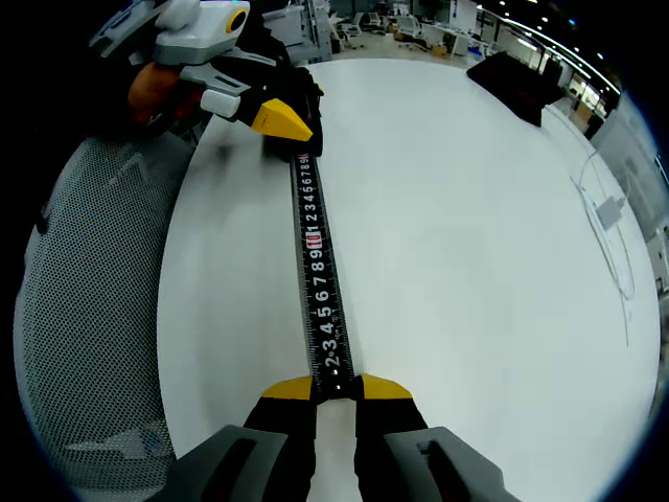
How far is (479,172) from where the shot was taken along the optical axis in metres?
0.18

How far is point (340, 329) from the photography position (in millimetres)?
117

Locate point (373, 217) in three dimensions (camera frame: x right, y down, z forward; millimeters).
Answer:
(29, -38, 170)

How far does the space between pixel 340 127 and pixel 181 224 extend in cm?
20.5

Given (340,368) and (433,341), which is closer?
(340,368)

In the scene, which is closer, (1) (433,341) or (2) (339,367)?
(2) (339,367)

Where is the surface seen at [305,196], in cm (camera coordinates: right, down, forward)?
(-2.3, -5.1, 15.8)

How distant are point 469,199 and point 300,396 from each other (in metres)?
0.20

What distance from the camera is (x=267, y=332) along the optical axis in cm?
14.2

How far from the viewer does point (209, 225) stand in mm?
181

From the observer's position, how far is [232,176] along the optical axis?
20.4 cm

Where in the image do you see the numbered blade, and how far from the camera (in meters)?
[316,272], 0.131 meters

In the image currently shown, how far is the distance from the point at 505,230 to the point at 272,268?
8.05 inches

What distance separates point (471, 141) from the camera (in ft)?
0.67

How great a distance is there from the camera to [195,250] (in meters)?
0.17

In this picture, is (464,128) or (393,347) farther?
(464,128)

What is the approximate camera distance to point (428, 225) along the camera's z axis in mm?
164

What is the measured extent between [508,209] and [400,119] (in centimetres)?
16.2
